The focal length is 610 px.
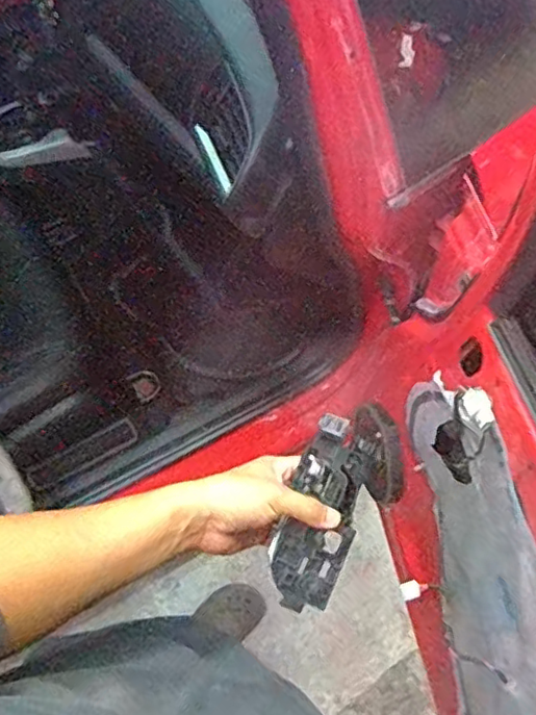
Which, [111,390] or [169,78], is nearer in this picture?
[169,78]

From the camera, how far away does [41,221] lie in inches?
44.13

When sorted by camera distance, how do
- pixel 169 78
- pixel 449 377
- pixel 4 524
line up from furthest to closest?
1. pixel 169 78
2. pixel 449 377
3. pixel 4 524

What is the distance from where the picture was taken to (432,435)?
82.5 cm

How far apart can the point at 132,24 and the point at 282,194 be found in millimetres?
417

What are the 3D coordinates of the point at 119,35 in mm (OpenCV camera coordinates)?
(-238, -514, 974)

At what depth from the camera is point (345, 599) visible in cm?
143.3

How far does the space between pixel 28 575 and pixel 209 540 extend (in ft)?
0.52

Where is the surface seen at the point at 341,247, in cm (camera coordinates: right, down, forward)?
(10.5, -15.7, 87.3)

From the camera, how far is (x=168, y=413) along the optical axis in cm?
128.4

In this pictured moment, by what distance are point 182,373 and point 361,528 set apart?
1.900ft

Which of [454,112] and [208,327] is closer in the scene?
[454,112]

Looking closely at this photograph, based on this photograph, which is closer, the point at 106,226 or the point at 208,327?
the point at 106,226

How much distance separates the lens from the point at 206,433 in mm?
1248

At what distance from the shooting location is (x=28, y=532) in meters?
0.46

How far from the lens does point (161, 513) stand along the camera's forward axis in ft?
1.69

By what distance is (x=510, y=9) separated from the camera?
62.7 centimetres

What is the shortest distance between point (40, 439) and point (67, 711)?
0.90 meters

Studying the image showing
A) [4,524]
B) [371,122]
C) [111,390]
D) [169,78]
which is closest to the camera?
[4,524]

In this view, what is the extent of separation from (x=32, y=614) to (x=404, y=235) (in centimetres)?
66.7

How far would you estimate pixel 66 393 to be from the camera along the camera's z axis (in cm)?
110.4

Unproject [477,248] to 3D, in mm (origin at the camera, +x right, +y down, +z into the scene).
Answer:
(246, -129, 729)

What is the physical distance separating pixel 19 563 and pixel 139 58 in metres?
0.88
